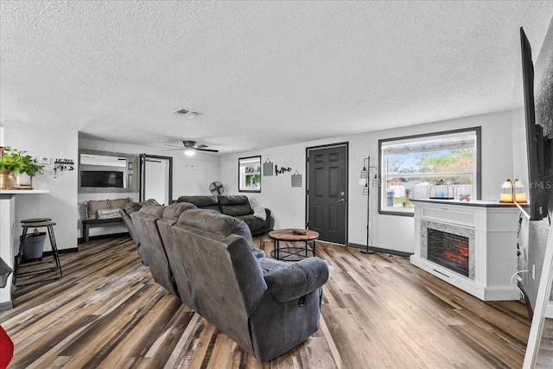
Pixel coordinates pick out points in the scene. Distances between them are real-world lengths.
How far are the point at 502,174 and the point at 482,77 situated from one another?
1803 mm

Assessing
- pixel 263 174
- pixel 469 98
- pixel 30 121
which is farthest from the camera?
pixel 263 174

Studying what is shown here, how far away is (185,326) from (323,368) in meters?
1.22

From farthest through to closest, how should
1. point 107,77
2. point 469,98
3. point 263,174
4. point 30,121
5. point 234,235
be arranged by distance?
point 263,174
point 30,121
point 469,98
point 107,77
point 234,235

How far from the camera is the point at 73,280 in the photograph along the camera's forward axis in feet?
10.7

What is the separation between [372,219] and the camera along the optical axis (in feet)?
15.8

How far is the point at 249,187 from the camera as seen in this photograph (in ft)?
24.8

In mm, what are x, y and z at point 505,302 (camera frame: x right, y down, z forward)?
(2398, 1242, 2676)

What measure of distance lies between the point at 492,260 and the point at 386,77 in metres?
2.29

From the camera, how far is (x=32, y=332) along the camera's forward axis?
210 cm

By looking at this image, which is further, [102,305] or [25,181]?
[25,181]

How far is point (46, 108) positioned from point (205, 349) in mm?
3683

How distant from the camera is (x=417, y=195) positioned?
405 centimetres

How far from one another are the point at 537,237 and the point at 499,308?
88cm

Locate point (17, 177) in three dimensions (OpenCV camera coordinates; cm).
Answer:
(-370, -10, 364)

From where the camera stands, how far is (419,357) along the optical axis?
181 cm

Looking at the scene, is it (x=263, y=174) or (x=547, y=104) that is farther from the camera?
(x=263, y=174)

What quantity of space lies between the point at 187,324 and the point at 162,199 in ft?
17.8

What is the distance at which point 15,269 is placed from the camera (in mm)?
3074

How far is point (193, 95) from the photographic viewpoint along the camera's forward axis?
291 cm

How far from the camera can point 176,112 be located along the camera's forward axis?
3.58 m

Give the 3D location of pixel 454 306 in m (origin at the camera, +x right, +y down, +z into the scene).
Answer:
(1.80, 1.24, 2.59)

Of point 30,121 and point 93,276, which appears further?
point 30,121
